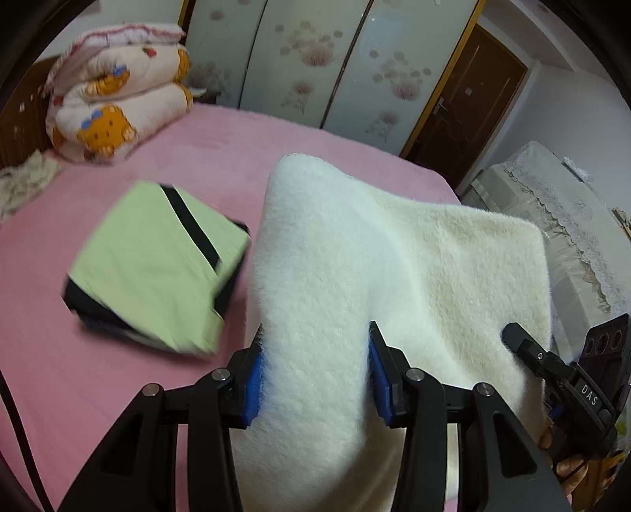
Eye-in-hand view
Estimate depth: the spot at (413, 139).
174 centimetres.
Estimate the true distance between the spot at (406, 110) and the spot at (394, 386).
208 centimetres.
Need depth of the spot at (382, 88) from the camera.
144 centimetres.
